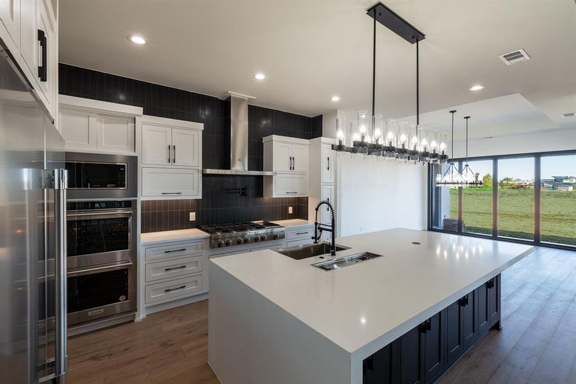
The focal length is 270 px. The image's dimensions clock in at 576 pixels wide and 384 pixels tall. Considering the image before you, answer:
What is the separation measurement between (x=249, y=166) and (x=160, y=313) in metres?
2.42

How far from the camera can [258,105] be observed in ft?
14.9

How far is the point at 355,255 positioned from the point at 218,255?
1.95 m

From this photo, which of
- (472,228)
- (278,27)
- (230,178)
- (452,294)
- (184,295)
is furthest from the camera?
(472,228)

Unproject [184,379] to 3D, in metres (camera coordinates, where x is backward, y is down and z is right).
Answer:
(-2.12, 1.49, -0.82)

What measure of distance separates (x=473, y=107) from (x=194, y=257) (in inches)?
211

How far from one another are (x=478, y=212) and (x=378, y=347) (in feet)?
27.4

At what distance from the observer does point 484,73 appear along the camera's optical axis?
10.4 ft

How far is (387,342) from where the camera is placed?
117 centimetres

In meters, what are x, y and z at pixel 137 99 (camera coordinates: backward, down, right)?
(-3.50, -1.20, -1.95)

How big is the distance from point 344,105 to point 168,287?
147 inches

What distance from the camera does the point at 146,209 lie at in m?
3.57

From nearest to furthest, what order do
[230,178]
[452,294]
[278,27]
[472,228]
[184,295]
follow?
[452,294], [278,27], [184,295], [230,178], [472,228]

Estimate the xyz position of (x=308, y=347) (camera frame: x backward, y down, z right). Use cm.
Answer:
(-121, 70, 9)

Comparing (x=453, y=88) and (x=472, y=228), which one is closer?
(x=453, y=88)

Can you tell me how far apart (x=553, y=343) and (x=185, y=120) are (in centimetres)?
493

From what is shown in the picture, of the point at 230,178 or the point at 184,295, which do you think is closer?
the point at 184,295

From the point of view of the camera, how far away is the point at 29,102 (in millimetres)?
773

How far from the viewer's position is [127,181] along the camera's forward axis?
9.54ft

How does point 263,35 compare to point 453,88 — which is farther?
point 453,88

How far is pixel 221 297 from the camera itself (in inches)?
80.2

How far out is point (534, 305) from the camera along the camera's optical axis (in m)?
3.43

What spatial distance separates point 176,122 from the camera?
138 inches
